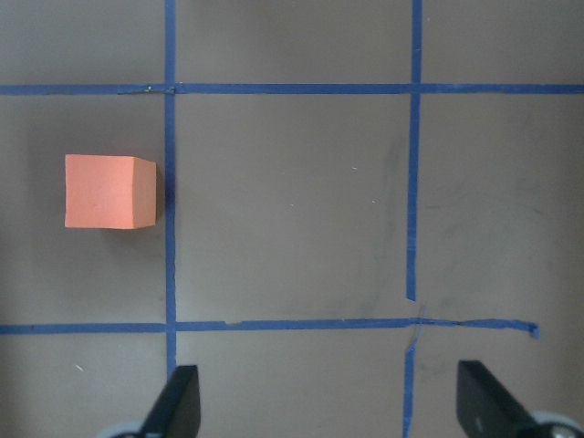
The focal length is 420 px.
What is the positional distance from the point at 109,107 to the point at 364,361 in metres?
0.363

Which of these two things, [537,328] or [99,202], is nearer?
[99,202]

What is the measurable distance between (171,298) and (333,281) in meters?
0.166

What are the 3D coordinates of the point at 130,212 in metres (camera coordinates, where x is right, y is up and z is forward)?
(-0.140, 0.007, 0.364)

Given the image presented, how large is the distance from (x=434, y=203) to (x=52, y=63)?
0.402m

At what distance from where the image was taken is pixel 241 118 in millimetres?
419

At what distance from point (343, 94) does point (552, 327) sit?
1.069 feet

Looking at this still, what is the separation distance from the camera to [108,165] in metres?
0.361

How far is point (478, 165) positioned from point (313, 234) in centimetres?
18.2

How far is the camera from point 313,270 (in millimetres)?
431

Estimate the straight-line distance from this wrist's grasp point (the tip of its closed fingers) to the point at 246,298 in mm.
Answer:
278

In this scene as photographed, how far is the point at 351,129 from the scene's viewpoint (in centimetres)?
42.3

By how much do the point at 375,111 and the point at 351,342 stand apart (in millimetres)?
236

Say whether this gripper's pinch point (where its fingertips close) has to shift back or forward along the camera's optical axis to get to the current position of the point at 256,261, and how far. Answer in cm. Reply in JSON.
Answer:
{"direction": "forward", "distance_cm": 26.8}

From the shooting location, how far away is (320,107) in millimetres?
420

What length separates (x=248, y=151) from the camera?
1.382 feet

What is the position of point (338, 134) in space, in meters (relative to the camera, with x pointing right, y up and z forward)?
(0.045, 0.086, 0.423)

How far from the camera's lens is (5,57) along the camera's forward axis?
408 millimetres

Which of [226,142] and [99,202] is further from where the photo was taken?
[226,142]

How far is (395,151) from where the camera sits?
0.426 m

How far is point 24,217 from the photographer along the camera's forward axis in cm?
42.0

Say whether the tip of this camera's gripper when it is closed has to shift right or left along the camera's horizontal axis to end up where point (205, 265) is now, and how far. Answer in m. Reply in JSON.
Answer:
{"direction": "left", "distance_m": 0.100}

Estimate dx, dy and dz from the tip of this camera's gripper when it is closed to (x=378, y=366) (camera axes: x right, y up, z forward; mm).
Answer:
(76, -94, 280)

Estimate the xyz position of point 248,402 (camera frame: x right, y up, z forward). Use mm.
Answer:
(-46, -189, 438)
